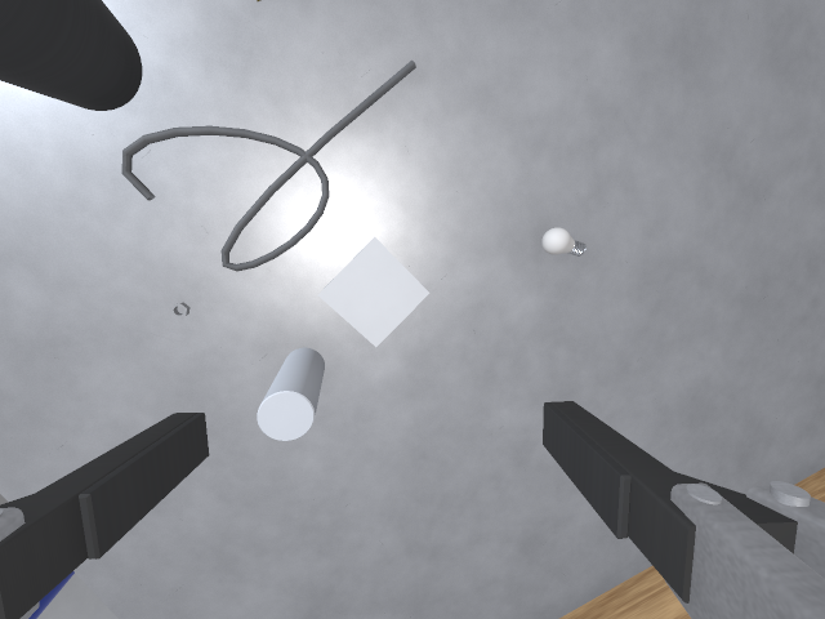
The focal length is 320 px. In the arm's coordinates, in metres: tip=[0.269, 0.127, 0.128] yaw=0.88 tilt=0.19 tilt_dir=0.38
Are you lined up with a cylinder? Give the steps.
Cylinder: at (293, 396)
Where the gripper would land: (360, 314)
Offset right in the picture ≈ -0.042 m
Offset up in the picture ≈ -0.028 m
Picture right, in the arm's axes = (cos(yaw), sin(yaw)) = (cos(0.88), sin(0.88)) = (0.637, 0.771)
Picture up, in the arm's axes = (-sin(yaw), cos(yaw)) = (-0.771, 0.637)
Move = offset right × picture right + offset up × picture up = -0.042 × (0.637, 0.771) + (-0.028) × (-0.771, 0.637) = (-0.005, -0.050) m
Target = tip + move = (0.269, 0.127) + (-0.005, -0.050) = (0.264, 0.077) m
Length of the move = √((-0.005)² + (-0.050)²) = 0.050 m
Lined up (within 0.02 m)? 0.050 ≥ 0.02, so no
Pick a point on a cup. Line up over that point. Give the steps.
Cup: at (68, 52)
Where the gripper would land: (360, 314)
Offset right in the picture ≈ -0.131 m
Offset up in the picture ≈ 0.147 m
Picture right, in the arm's axes = (cos(yaw), sin(yaw)) = (cos(0.88), sin(0.88)) = (0.637, 0.771)
Picture up, in the arm's axes = (-sin(yaw), cos(yaw)) = (-0.771, 0.637)
Move = offset right × picture right + offset up × picture up = -0.131 × (0.637, 0.771) + 0.147 × (-0.771, 0.637) = (-0.197, -0.007) m
Target = tip + move = (0.269, 0.127) + (-0.197, -0.007) = (0.072, 0.120) m
Length of the move = √((-0.197)² + (-0.007)²) = 0.197 m
Already lined up (within 0.02 m)? 0.197 ≥ 0.02, so no
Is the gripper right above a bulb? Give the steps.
Bulb: at (561, 243)
Where the gripper would land: (360, 314)
Offset right in the picture ≈ 0.162 m
Offset up in the picture ≈ 0.055 m
Picture right, in the arm's axes = (cos(yaw), sin(yaw)) = (cos(0.88), sin(0.88)) = (0.637, 0.771)
Picture up, in the arm's axes = (-sin(yaw), cos(yaw)) = (-0.771, 0.637)
Move = offset right × picture right + offset up × picture up = 0.162 × (0.637, 0.771) + 0.055 × (-0.771, 0.637) = (0.061, 0.160) m
Target = tip + move = (0.269, 0.127) + (0.061, 0.160) = (0.330, 0.287) m
Length of the move = √(0.061² + 0.160²) = 0.171 m
Lined up (within 0.02 m)? 0.171 ≥ 0.02, so no
